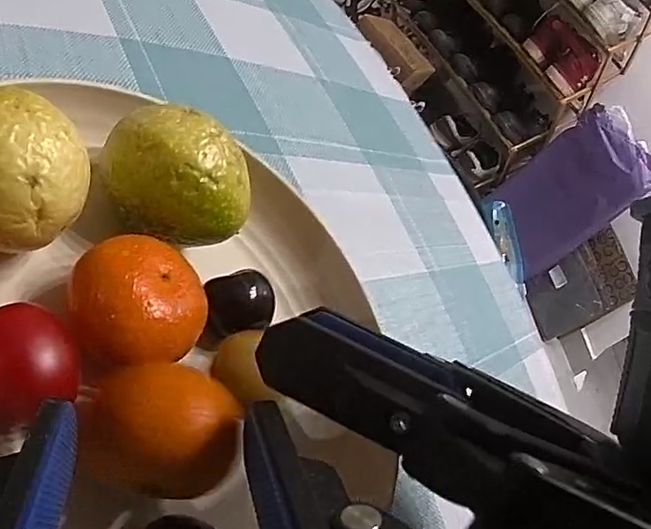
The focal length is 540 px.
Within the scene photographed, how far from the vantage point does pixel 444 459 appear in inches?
4.78

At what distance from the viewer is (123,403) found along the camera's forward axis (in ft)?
0.372

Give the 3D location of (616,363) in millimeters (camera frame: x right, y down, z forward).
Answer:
(1186, 367, 1912)

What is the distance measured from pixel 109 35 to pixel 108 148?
0.117 m

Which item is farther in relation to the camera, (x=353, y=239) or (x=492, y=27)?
(x=492, y=27)

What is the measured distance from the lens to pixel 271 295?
192 mm

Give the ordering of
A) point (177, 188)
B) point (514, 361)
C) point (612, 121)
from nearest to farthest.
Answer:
1. point (177, 188)
2. point (514, 361)
3. point (612, 121)

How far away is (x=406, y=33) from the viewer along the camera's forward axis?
1.799 m

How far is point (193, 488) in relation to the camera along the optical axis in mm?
119

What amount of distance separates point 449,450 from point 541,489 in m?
0.025

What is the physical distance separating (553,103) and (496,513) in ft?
5.706

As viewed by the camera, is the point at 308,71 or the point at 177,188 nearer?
the point at 177,188

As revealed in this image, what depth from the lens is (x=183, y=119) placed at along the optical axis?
171mm

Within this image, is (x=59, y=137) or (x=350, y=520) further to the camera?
(x=59, y=137)

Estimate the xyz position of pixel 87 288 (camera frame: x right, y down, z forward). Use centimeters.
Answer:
(-6.5, 0.7, 13.8)

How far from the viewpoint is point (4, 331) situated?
0.384 feet

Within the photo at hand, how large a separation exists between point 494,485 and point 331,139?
25.7 cm

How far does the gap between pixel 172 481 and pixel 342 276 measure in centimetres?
12.4

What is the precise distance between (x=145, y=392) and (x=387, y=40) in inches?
67.51

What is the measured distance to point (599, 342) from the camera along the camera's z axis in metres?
1.728

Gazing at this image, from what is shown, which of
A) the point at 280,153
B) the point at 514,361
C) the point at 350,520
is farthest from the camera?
the point at 514,361

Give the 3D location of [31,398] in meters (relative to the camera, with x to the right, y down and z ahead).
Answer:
(-0.071, 0.034, 0.117)

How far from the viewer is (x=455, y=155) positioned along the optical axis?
1.745 meters
